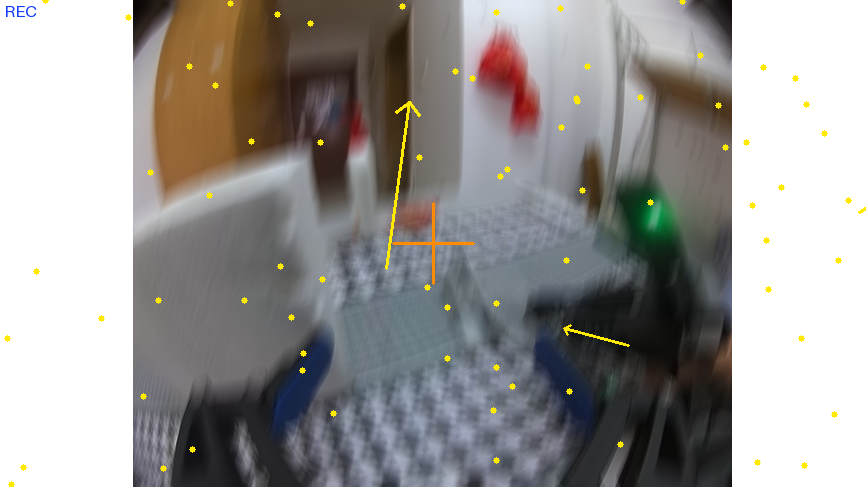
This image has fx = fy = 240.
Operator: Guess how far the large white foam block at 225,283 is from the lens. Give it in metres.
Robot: around 0.08 meters
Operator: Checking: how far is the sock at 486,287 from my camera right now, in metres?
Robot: around 0.23 meters
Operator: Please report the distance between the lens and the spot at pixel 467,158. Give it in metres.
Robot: around 1.40 meters
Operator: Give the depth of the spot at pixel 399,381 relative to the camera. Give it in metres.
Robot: around 0.17 meters
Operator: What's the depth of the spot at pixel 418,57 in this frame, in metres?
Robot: around 1.53 meters
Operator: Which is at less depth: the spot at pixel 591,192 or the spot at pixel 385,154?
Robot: the spot at pixel 591,192
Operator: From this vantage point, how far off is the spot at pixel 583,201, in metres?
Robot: around 1.95 meters
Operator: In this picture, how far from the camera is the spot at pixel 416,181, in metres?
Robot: around 2.13 meters
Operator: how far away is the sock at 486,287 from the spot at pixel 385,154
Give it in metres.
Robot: around 2.89 meters
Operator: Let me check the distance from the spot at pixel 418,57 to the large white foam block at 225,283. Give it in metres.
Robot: around 2.11 meters
